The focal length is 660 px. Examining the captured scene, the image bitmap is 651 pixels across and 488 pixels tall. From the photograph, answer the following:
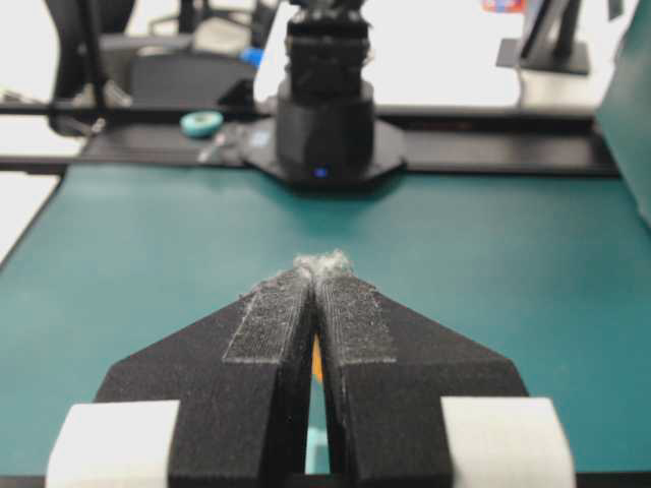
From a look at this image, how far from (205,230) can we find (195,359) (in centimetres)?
65.6

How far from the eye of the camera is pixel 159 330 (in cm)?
58.7

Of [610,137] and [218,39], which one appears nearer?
[610,137]

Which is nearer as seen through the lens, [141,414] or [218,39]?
[141,414]

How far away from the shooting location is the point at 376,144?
885mm

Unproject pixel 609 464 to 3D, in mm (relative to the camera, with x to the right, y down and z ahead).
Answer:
(212, 155, 486)

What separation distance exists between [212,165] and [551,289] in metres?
0.457

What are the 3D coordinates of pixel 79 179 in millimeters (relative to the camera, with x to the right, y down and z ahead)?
(-304, -93, 832)

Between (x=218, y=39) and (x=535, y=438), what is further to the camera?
(x=218, y=39)

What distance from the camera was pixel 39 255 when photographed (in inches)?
26.91

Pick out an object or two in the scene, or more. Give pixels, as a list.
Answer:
- block [317,359]

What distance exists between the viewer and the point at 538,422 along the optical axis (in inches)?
3.07

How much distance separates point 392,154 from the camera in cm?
86.4

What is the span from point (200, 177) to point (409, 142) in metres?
0.295

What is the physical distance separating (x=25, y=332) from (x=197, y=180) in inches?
12.76

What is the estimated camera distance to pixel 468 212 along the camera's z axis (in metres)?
0.790

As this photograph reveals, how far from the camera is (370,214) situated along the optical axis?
0.780m

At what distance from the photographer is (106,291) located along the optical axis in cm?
63.3
